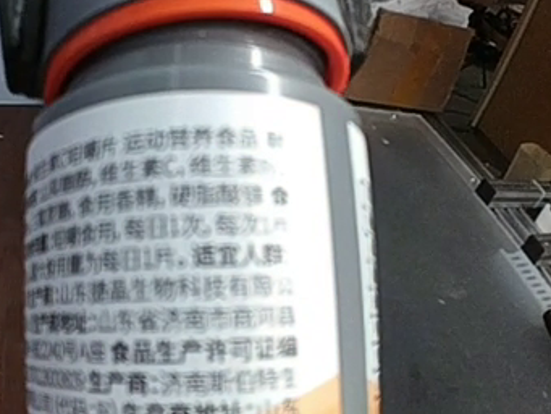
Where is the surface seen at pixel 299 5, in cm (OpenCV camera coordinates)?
(0.4, -2.7, 7.0)

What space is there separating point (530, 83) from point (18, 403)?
291.7 centimetres

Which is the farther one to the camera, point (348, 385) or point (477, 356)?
point (477, 356)

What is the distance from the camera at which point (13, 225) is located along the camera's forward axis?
1.419 feet

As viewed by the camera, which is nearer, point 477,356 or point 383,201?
point 477,356

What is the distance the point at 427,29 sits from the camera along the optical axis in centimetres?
78.1

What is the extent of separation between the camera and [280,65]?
0.228 feet

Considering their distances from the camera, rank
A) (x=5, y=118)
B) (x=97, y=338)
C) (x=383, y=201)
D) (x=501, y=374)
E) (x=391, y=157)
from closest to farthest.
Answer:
(x=97, y=338) → (x=501, y=374) → (x=5, y=118) → (x=383, y=201) → (x=391, y=157)

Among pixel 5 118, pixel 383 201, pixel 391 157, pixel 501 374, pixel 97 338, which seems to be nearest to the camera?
pixel 97 338

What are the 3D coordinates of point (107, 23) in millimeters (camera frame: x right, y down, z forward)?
(-21, -23, 64)

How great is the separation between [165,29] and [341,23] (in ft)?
0.09

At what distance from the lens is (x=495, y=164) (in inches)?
107.04

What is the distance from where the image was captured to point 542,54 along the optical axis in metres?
2.58

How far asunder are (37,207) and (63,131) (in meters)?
0.01

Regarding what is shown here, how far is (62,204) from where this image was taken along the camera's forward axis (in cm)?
5.9

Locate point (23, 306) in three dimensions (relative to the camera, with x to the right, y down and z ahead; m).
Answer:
(-0.189, 0.076, 0.374)

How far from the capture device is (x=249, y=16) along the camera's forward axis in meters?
0.07

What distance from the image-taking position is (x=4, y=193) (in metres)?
0.46

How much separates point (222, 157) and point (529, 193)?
782 millimetres

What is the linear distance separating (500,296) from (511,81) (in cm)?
257.8

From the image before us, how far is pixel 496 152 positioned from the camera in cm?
283.7

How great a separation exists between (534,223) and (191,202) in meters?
0.78

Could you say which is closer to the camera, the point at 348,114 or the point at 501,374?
the point at 348,114
